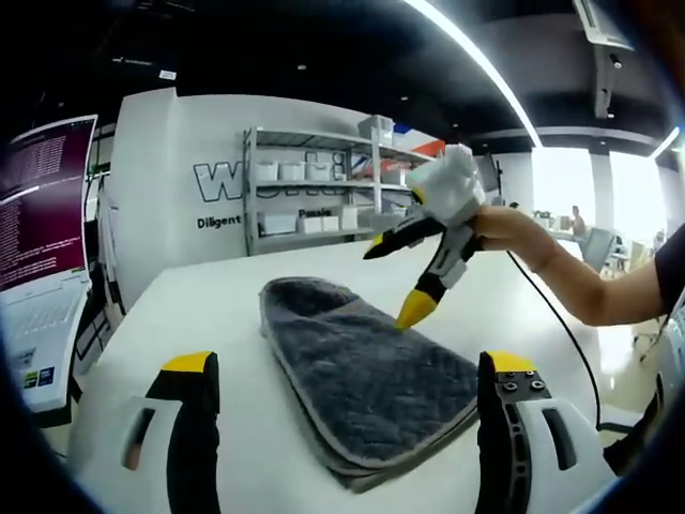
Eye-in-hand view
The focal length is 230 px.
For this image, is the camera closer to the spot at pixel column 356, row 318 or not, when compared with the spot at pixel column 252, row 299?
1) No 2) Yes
2) Yes
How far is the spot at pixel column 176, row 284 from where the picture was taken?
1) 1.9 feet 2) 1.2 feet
1) 1.9 feet
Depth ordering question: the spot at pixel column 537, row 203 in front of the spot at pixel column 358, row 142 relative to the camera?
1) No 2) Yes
1) No
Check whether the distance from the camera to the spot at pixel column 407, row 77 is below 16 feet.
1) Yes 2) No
1) Yes
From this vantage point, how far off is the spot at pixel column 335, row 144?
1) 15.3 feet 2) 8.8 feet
2) 8.8 feet
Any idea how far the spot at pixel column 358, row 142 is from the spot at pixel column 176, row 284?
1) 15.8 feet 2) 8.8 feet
2) 8.8 feet
